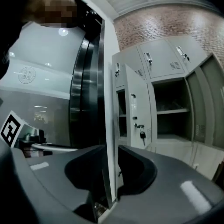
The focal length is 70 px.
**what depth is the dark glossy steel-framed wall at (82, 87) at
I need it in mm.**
~557 mm

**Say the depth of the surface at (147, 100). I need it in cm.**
~39.6 cm

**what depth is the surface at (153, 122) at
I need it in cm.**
~40.1 cm

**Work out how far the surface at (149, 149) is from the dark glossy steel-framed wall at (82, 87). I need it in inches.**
~28.9 in

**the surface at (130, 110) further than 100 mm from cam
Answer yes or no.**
Yes

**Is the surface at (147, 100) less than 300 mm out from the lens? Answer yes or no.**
No

